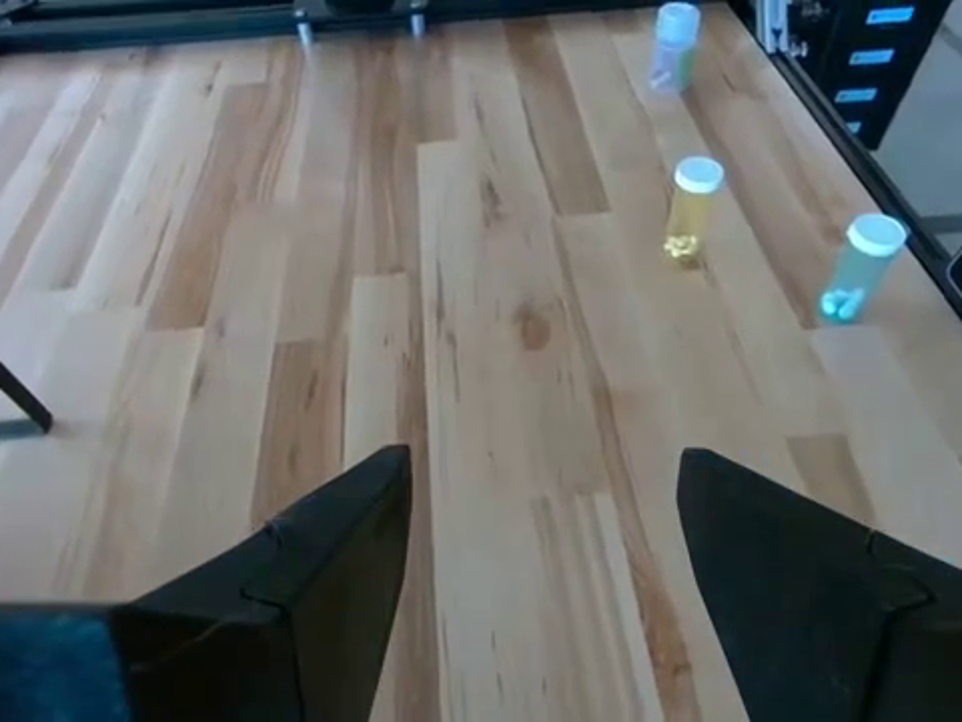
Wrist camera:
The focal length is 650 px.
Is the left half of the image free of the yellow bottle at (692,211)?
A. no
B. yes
B. yes
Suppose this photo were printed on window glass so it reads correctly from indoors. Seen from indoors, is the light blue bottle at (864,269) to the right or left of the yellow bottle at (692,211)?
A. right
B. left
A. right
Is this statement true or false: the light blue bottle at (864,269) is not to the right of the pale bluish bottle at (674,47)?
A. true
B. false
B. false
